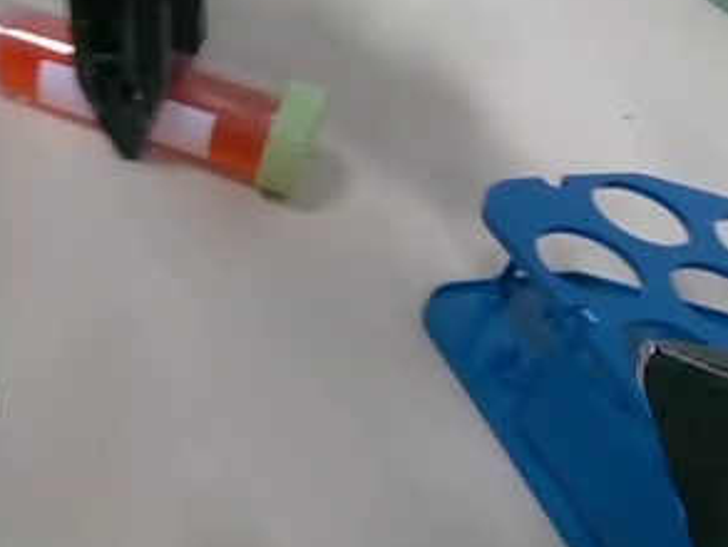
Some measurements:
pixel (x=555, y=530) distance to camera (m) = 0.239
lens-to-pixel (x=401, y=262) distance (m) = 0.298
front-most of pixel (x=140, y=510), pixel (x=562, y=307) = pixel (x=140, y=510)
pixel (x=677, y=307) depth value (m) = 0.244
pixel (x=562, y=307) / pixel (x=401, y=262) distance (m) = 0.077
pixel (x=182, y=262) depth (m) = 0.266
